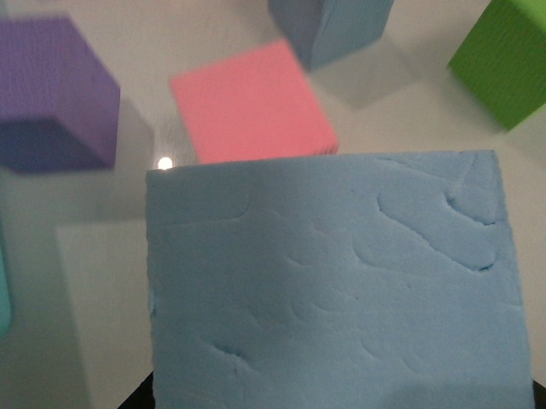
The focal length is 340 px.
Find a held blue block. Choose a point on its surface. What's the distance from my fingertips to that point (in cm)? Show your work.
Where the fingertips would meet: pixel (302, 280), depth: about 10.2 cm
Held blue block: pixel (333, 280), depth: about 5.9 cm
Ahead = object depth - fingertip depth = 5.9 - 10.2 = -4.3 cm
Right of the fingertips: about 0.2 cm
Down from the fingertips: about -0.9 cm
Straight-line distance = sqrt(ahead^2 + right^2 + down^2) = sqrt((-4.3)^2 + 0.2^2 + (-0.9)^2) = 4.4 cm
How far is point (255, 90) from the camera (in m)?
0.153
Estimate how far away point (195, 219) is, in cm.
6.2
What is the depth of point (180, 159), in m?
0.215
